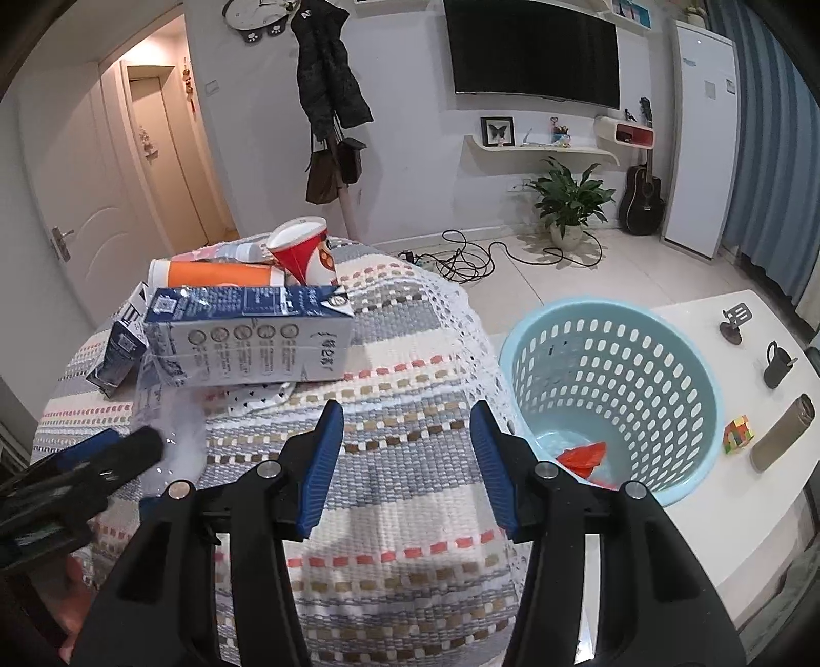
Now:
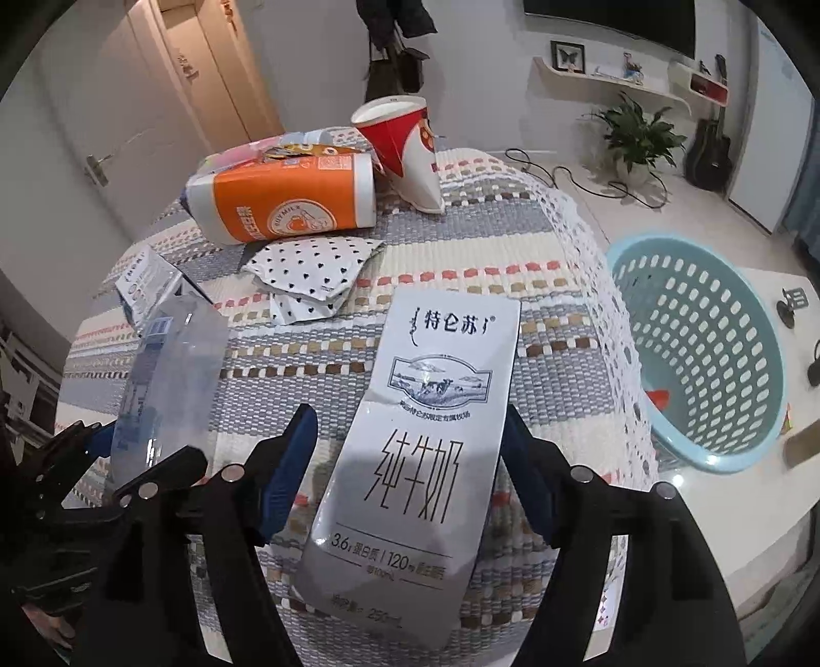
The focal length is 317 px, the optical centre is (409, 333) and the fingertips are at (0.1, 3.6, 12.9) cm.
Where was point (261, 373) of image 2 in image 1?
[205, 460]
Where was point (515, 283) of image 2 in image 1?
[401, 380]
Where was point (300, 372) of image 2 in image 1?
[232, 460]
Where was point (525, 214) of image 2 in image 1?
[417, 314]
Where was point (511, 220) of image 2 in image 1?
[404, 322]
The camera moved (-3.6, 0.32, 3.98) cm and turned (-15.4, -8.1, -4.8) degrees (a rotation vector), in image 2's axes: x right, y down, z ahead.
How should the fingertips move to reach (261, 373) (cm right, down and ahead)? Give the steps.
Match in image 1: (205, 460)
Lens distortion: too large to triangulate
Depth ≈ 16.6 cm
Right of the camera ≈ -8.4 cm
Down from the camera ≈ 2.3 cm
From the fingertips = (right, down, depth) - fingertips = (-8.4, 2.3, 16.6) - (0.1, 3.6, 12.9) = (-8.5, -1.3, 3.7) cm
Between the fingers? no
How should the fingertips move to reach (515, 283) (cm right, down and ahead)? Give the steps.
Match in image 1: (401, 380)
Lens distortion: too large to triangulate
Depth ≈ 17.1 cm
Right of the camera ≈ 6.1 cm
Down from the camera ≈ -2.8 cm
From the fingertips = (right, down, depth) - fingertips = (6.1, -2.8, 17.1) - (0.1, 3.6, 12.9) = (6.0, -6.4, 4.2) cm
Between the fingers? no
